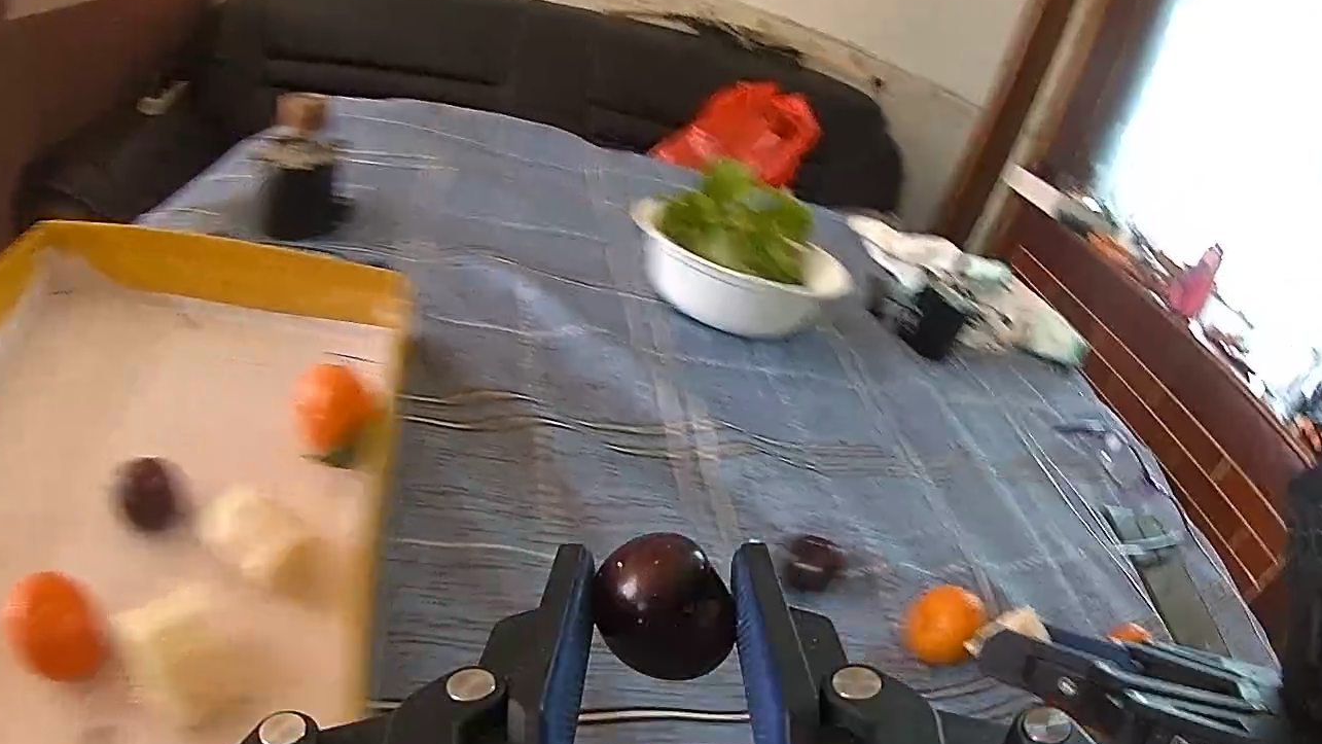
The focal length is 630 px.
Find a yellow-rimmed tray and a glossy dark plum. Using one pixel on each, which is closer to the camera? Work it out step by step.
Yellow-rimmed tray: at (183, 255), depth: about 25.3 cm
Glossy dark plum: at (664, 605), depth: about 10.8 cm
Comparison: 10.8 < 25.3
Closer: glossy dark plum
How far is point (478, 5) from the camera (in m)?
1.26
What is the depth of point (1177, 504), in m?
0.40
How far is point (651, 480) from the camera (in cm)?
29.2
